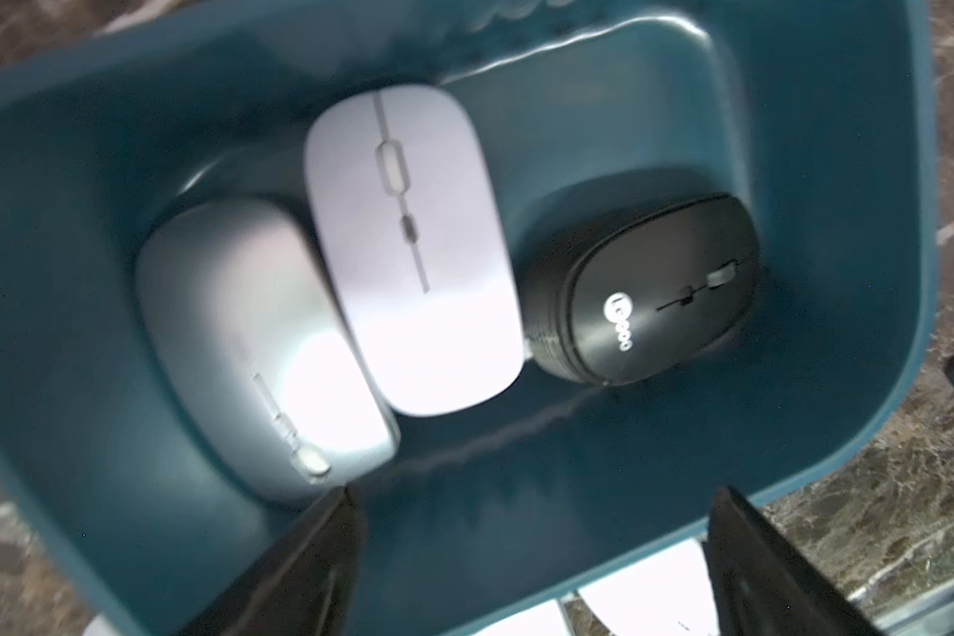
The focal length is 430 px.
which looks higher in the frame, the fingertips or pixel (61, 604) The fingertips.
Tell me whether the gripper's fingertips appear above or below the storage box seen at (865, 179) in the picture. Below.
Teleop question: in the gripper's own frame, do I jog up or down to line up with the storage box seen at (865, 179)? up
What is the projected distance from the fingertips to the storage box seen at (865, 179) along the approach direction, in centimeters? 6.5
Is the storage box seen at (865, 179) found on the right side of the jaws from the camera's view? Yes.
